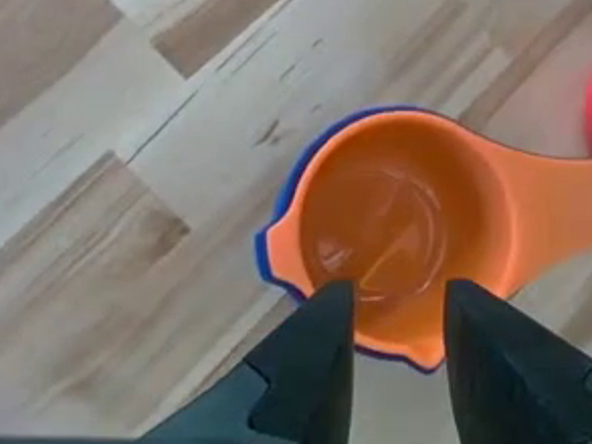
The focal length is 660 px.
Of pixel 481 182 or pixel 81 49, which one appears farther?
pixel 81 49

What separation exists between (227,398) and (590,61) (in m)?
0.284

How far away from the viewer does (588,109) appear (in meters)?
0.287

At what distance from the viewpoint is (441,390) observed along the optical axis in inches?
10.84

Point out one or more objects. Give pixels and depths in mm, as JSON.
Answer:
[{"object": "orange cup", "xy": [405, 225], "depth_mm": 262}]

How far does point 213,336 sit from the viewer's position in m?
0.261

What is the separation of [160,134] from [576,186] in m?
0.159

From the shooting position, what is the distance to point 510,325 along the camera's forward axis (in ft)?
0.280

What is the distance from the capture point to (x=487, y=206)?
0.231 m

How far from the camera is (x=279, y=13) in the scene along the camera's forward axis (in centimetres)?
26.9

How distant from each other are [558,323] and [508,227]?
8.9 centimetres

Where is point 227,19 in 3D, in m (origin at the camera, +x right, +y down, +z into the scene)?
(-0.027, -0.083, 0.266)

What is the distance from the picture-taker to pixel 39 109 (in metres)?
0.253

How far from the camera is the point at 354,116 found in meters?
0.270

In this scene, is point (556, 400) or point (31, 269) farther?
point (31, 269)

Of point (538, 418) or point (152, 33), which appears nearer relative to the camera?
point (538, 418)

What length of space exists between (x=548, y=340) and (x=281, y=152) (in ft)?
0.641

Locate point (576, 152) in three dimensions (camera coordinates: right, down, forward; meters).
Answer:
(0.129, -0.032, 0.290)
